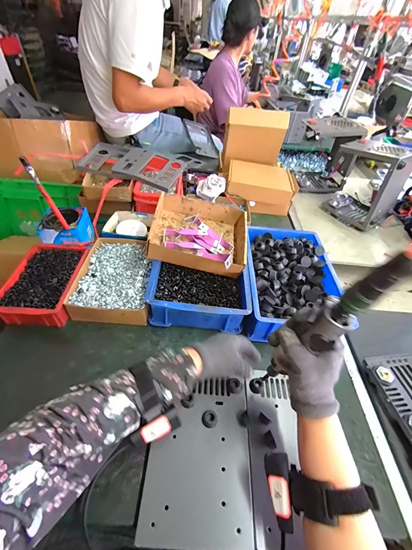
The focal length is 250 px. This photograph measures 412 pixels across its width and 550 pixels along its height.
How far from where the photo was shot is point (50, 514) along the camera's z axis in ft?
0.843

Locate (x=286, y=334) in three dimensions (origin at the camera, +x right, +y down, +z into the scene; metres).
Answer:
(0.098, 0.071, 0.306)

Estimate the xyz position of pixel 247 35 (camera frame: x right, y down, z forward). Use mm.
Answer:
(230, -1348, 1392)

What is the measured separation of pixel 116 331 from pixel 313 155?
1.535 metres

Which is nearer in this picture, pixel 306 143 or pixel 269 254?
pixel 269 254

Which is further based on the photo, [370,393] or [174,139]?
[174,139]

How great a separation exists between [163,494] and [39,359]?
1.024ft

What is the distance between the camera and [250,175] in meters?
0.847

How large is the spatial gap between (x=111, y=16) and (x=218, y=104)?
0.926m

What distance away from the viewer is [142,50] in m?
0.811

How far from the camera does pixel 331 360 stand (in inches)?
11.62

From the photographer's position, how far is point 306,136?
4.915 ft

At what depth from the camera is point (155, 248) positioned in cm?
51.7

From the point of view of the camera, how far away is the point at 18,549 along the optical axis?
0.227 m

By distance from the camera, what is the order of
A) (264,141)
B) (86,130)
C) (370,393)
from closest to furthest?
1. (370,393)
2. (264,141)
3. (86,130)

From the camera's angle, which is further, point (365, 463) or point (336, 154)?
point (336, 154)

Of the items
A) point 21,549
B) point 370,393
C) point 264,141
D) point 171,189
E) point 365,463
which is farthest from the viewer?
point 264,141

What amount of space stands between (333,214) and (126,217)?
0.742 meters

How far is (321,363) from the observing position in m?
0.291

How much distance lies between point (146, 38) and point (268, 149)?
0.544 metres

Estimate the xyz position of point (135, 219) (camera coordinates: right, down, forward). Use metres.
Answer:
(-0.214, -0.169, 0.756)

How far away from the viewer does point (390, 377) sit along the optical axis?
1.561 ft

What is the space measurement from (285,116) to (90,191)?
0.698 meters
